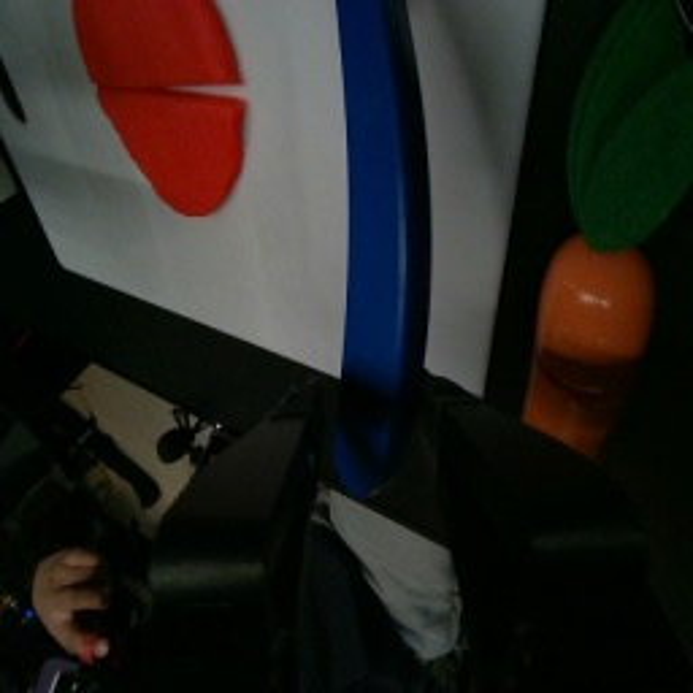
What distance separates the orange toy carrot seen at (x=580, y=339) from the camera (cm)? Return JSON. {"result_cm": 15.6}
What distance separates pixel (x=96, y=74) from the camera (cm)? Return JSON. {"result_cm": 24.2}
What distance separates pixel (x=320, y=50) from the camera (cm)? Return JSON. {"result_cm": 17.7}
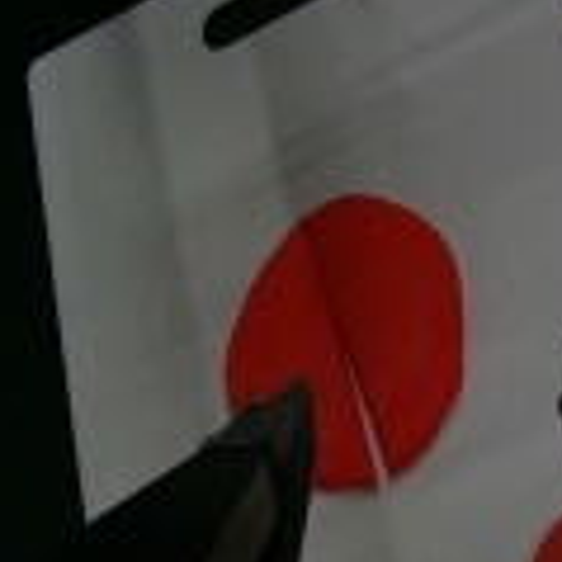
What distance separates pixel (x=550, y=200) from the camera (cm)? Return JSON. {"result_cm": 34.0}
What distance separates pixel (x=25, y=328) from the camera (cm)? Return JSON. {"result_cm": 40.9}
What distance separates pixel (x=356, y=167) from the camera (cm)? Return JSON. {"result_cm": 37.8}
